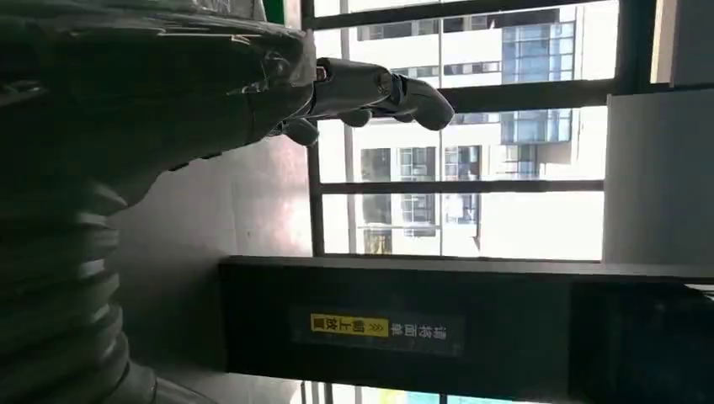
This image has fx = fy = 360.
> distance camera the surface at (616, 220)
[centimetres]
about 157 cm
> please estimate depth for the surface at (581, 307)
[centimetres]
about 36 cm
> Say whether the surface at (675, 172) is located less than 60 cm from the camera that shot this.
no
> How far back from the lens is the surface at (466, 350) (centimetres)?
about 39 cm
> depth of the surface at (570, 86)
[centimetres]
about 164 cm
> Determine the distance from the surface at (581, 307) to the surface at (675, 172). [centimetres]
about 160 cm
